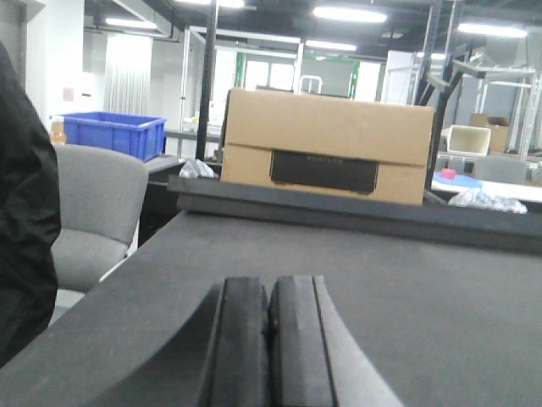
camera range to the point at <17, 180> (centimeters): 66
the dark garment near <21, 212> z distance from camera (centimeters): 66
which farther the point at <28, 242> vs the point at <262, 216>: point at <262, 216>
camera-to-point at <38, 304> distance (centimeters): 69
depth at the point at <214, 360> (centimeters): 8
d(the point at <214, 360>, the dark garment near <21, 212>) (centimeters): 69
